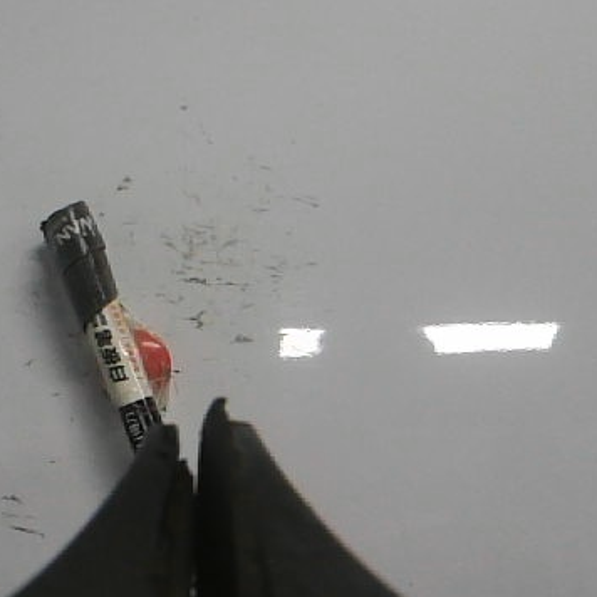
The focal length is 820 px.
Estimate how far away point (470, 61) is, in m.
0.347
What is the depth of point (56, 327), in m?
0.336
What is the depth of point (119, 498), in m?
0.099
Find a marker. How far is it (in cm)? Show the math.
Position in the image: (71, 230)
Endpoints: (86, 333), (128, 316)
Span in the image = √((128 - 86)² + (333 - 316)²) = 45 px
True span ≈ 1.7 cm
Depth = focal length · true span / span in the image = 820 · 1.7 / 45 = 31.0 cm
